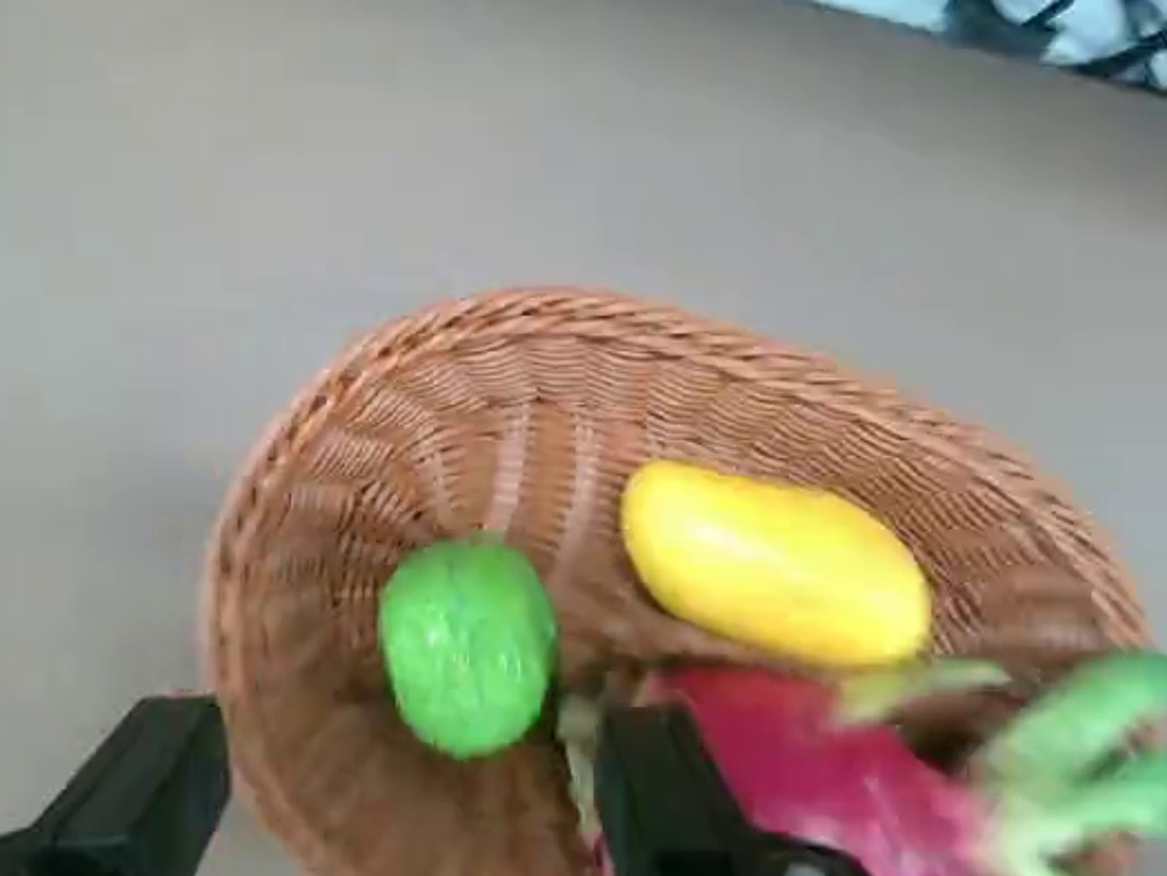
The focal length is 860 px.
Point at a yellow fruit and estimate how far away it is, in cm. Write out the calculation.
Location: (783, 568)
Edges: (626, 539), (927, 599)
Size in pixels = √((927 − 626)² + (599 − 539)²) = 307 px
Actual size ≈ 11.0 cm
Depth = focal length × actual size ÷ size in pixels = 860 × 11.0 ÷ 307 = 30.8 cm
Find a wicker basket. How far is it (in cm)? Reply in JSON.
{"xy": [501, 412], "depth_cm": 35.8}
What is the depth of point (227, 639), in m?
0.303
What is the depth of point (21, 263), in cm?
37.4
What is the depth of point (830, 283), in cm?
37.2
